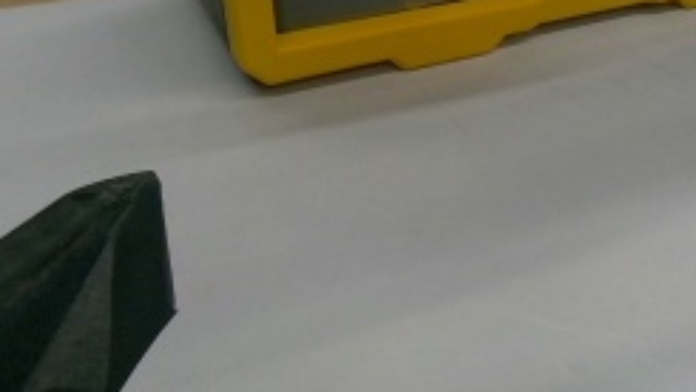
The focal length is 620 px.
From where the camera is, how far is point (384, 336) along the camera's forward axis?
17.9 cm

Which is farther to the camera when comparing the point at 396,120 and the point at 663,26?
the point at 663,26

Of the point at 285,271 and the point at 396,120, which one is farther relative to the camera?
the point at 396,120

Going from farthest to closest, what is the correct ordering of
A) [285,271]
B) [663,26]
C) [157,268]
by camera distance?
1. [663,26]
2. [285,271]
3. [157,268]

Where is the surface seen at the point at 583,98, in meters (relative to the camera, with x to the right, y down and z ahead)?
(0.110, -0.046, 0.277)

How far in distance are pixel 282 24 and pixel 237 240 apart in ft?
0.361

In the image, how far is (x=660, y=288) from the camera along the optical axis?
0.613 feet

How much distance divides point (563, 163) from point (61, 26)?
10.94 inches

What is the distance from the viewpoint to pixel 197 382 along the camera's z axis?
17.2 cm

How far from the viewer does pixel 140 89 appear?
294 mm

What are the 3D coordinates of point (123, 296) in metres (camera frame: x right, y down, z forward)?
(-0.028, 0.013, 0.082)

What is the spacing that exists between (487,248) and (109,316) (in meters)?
0.146

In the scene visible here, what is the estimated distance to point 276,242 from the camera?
211 millimetres

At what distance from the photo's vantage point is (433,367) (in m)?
0.171

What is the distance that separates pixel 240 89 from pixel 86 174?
8.0cm

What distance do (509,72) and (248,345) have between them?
0.625 feet

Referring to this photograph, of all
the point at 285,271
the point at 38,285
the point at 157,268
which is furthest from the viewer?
the point at 285,271

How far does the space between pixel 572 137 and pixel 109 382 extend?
0.712 ft

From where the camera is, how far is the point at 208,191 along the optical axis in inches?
9.18

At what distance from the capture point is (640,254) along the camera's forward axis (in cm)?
19.8

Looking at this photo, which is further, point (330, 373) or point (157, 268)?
point (330, 373)

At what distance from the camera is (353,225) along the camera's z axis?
216 mm

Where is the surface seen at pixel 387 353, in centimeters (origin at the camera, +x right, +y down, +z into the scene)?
(1.1, 4.4, 17.5)
